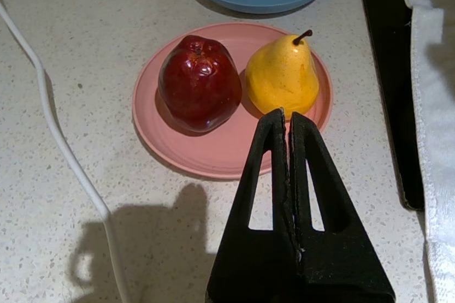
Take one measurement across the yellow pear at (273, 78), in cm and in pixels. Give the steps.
Physical span ≈ 6.3 cm
Opposite edges: (244, 83), (317, 71)
Apparent span = √((317 − 244)² + (83 − 71)²) = 74 px
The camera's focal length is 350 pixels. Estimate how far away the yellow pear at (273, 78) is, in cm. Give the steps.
Distance = focal length × physical span / apparent span = 350 × 6.3 / 74 = 29.8 cm
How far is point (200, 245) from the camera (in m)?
0.266
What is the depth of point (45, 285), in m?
0.249
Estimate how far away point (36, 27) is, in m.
0.394
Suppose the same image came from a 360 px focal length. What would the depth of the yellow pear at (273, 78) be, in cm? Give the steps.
Distance = focal length × physical span / apparent span = 360 × 6.3 / 74 = 30.6 cm
